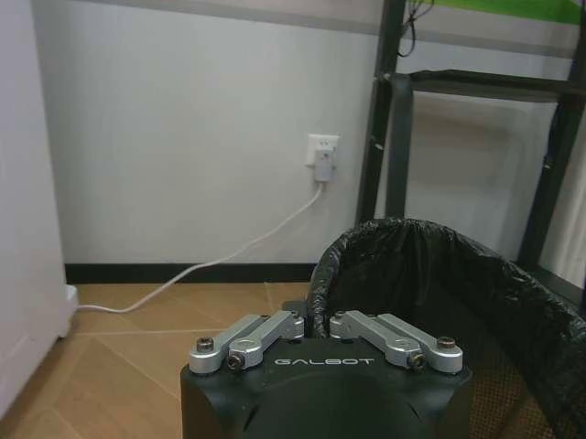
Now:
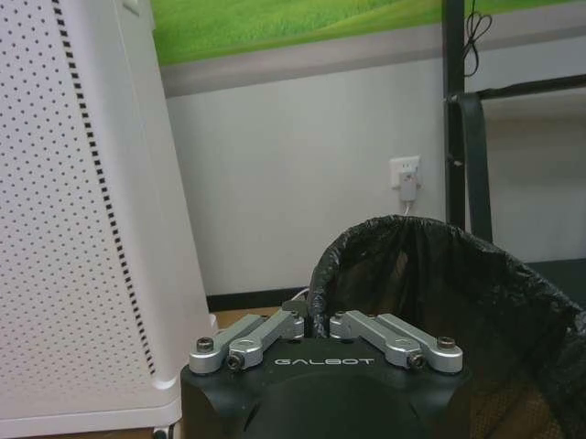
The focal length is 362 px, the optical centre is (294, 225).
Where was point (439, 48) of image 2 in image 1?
[376, 24]
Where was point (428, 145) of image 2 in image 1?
[349, 127]
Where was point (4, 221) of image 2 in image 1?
out of view
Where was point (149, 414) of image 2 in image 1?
out of view
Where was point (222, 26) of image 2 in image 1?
out of view
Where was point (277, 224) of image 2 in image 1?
[172, 187]
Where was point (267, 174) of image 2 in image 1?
[167, 125]
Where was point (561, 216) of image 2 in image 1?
[455, 218]
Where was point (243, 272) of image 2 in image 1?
[121, 239]
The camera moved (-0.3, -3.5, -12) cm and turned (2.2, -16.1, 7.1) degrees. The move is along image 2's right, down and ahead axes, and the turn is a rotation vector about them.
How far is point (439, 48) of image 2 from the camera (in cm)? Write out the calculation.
Same point in image 1: (376, 24)
Lens distortion: small
Corrected for the turn = (376, 24) rotated by (-2.2, 16.1, -7.1) degrees = (462, 7)
Parallax in y = 7 - 48 = -41 px
Pixels from centre = 7 - 225 = -218 px
Depth = (focal length * move down - pixels from centre * move ahead) / parallax = (362 * (-3.5) - (-218) * (-12)) / (-41) = (-1267 - 2616) / (-41) = -3883 / (-41) = 94.7 cm
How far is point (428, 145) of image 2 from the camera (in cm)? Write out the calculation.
Same point in image 1: (349, 127)
Lens distortion: small
Corrected for the turn = (349, 127) rotated by (-2.2, 16.1, -7.1) degrees = (446, 121)
Parallax in y = 121 - 145 = -24 px
Pixels from centre = 121 - 225 = -104 px
Depth = (focal length * move down - pixels from centre * move ahead) / parallax = (362 * (-3.5) - (-104) * (-12)) / (-24) = (-1267 - 1248) / (-24) = -2515 / (-24) = 104.8 cm
